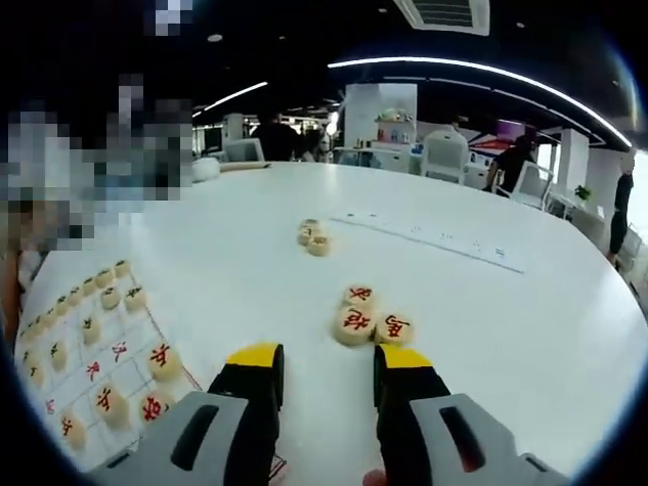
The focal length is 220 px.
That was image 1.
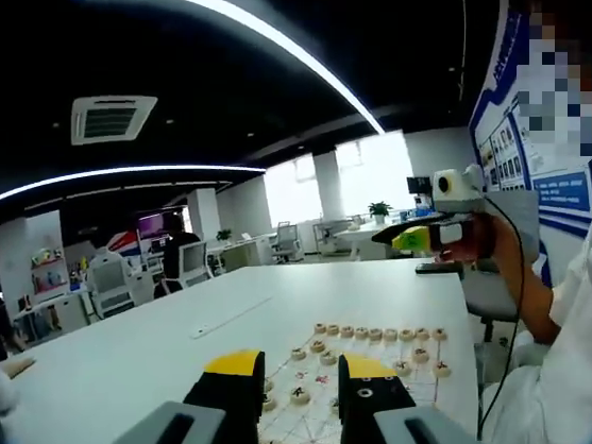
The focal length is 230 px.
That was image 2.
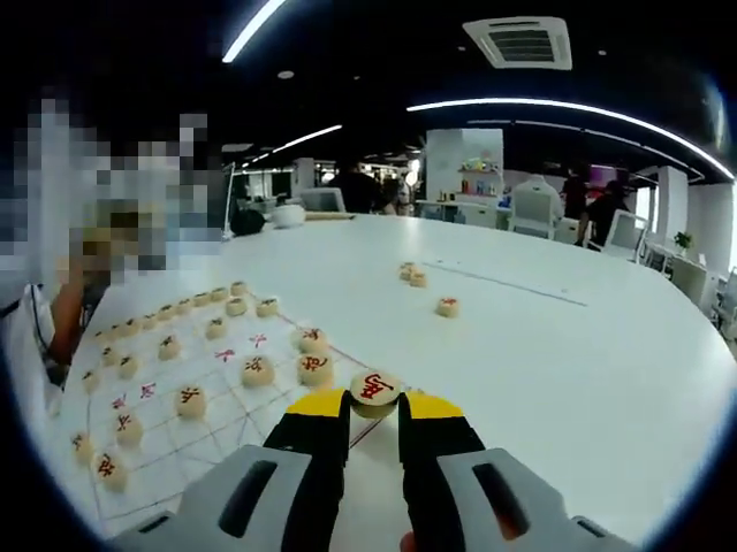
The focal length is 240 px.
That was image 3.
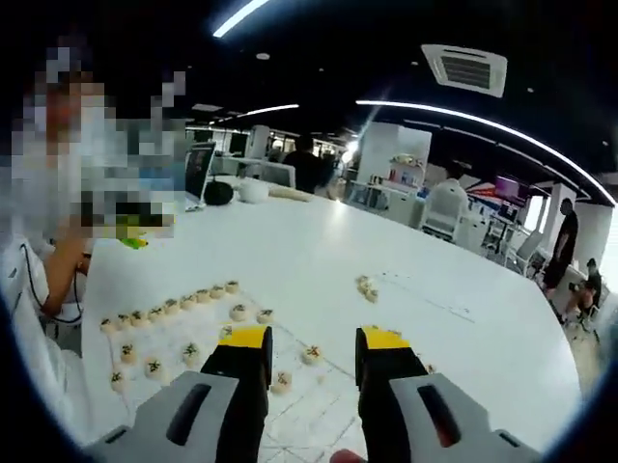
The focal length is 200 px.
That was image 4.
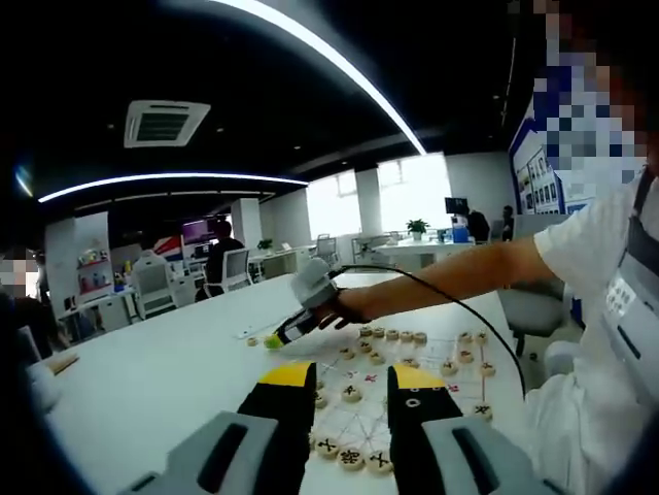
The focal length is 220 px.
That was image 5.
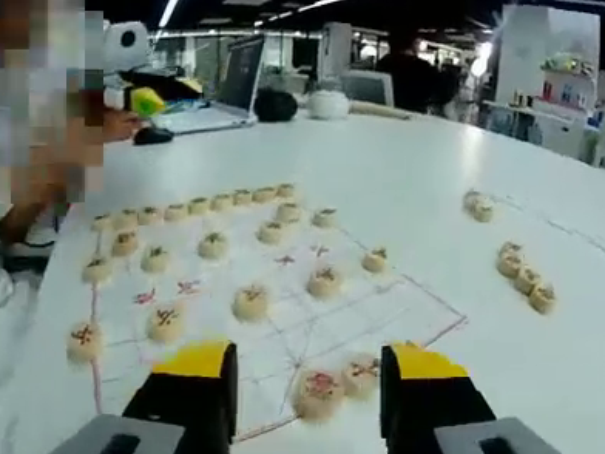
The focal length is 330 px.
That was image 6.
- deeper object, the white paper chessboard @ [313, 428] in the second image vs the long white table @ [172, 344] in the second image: long white table
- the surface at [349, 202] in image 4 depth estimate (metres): 4.18
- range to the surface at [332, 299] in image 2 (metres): 0.60
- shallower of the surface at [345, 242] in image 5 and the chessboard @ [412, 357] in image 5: chessboard @ [412, 357] in image 5
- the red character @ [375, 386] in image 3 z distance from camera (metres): 0.12
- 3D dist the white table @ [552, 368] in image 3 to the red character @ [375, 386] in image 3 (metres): 0.16
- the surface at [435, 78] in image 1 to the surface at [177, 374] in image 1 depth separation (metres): 3.13
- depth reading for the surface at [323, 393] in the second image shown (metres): 0.24
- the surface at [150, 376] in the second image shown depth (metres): 0.29
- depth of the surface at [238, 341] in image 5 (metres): 0.46
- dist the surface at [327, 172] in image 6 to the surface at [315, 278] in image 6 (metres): 0.29
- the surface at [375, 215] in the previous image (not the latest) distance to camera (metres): 4.98
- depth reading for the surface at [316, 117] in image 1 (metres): 4.56
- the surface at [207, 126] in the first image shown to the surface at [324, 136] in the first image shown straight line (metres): 3.02
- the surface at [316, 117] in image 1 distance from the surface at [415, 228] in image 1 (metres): 5.22
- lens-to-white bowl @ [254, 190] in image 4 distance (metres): 0.89
